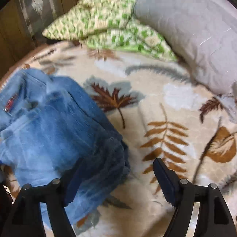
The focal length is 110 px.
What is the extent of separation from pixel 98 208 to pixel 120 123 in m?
0.152

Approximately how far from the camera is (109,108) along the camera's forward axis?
0.221 m

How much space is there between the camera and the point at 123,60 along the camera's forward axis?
1.015 ft

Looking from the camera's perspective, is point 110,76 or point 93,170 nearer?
point 93,170

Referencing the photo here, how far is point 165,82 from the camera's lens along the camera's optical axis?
0.854 feet

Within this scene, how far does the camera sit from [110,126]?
17.4cm

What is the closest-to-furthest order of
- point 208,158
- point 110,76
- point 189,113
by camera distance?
point 208,158, point 189,113, point 110,76

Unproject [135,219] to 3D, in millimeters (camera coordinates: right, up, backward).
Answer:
(27, -153, -118)

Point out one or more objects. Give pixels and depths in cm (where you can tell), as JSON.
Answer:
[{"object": "bed", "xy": [171, 102], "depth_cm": 23.0}, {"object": "jeans", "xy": [53, 131]}]

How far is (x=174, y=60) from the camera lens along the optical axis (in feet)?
1.019

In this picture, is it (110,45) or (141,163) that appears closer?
(141,163)

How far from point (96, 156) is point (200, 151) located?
0.197 meters

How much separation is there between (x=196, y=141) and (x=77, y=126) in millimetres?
222

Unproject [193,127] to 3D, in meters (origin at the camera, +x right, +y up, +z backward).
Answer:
(0.159, -0.017, -0.199)

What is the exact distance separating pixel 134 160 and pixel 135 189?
0.049 metres

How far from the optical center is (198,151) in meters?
0.173

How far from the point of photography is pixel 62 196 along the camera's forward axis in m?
0.054

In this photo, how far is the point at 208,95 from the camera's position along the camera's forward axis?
0.236m
